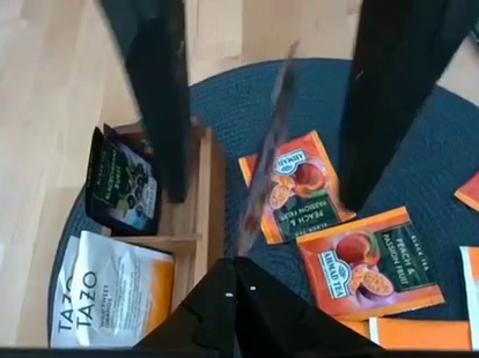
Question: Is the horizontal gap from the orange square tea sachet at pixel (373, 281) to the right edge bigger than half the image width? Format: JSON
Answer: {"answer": "no"}

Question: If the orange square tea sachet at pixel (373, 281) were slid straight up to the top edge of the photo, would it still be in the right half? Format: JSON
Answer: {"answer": "yes"}

